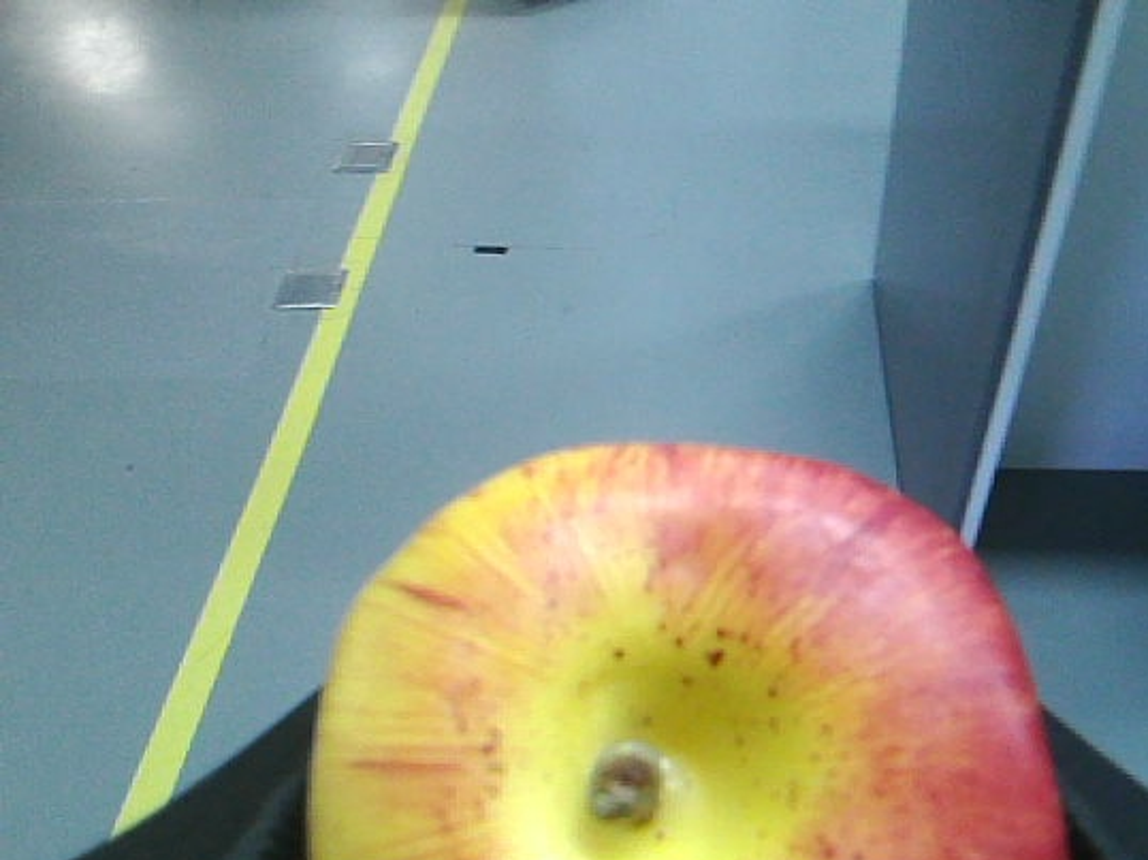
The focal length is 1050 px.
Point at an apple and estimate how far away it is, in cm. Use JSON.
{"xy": [683, 745], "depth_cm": 9.2}
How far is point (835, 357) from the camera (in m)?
1.815
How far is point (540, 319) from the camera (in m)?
1.918
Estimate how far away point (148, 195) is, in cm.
224.1
